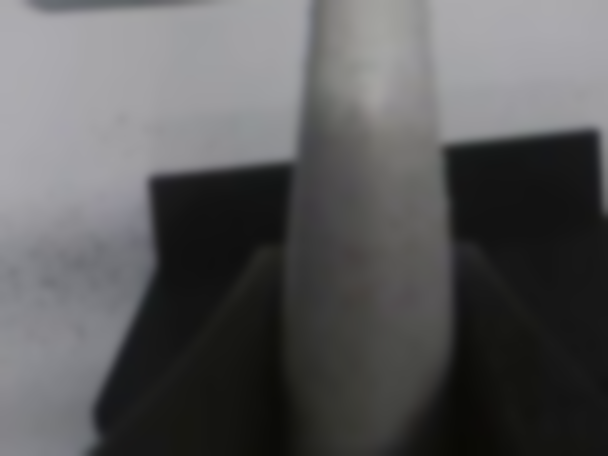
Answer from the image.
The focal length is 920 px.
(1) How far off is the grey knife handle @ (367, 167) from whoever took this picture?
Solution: It's 9.4 cm away.
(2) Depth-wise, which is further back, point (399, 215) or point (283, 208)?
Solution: point (283, 208)
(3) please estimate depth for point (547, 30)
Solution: Roughly 30.0 cm from the viewpoint.
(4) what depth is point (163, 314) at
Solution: Looks like 26.5 cm.
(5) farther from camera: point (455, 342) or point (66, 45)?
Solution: That's point (66, 45).
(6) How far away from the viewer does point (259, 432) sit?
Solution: The depth is 8.3 cm.
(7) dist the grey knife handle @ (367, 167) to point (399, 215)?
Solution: Estimated: 0.6 cm.
